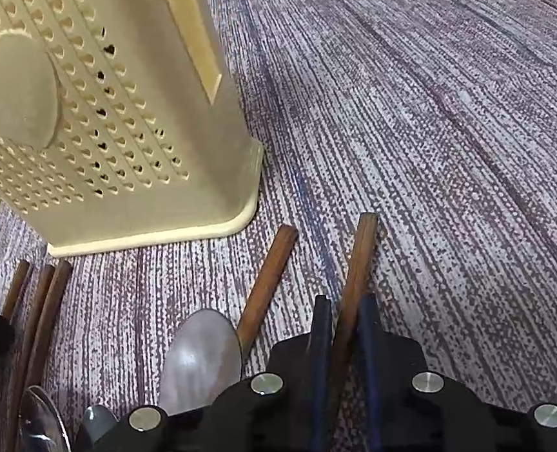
Depth estimate for pixel (x=366, y=105), please. Give it in millimetres. Answer in JSON.
Answer: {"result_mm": 204}
What's the depth of pixel (x=317, y=185) in this frame in millimetres? Answer in JSON.
Answer: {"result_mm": 178}
Tell me: pixel (x=345, y=226) or pixel (x=379, y=76), which is nearer the camera? Answer in JSON.
Answer: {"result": "pixel (x=345, y=226)"}
Pixel (x=490, y=40) is how far from the camera in millimetres? Answer in JSON.
Answer: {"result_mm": 216}
quick q: pixel (x=127, y=51) under 200 mm from the cam? Answer in JSON.
Answer: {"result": true}
How far from pixel (x=379, y=76) is pixel (x=127, y=51) in millimetres? Answer in JSON.
Answer: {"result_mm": 156}
How far is pixel (x=75, y=423) from me, looking through this camera in millimetres? Answer in JSON.
Answer: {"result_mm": 138}
